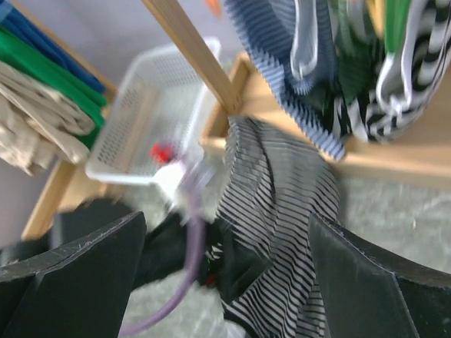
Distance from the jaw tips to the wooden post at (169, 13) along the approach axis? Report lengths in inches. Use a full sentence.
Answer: In the gripper's forward direction, the gap from the tips to the wooden post at (169, 13) measures 16.2 in.
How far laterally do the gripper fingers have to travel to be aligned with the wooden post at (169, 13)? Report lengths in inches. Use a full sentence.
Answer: Laterally, the wooden post at (169, 13) lies away from the gripper tips by 3.9 in to the left.
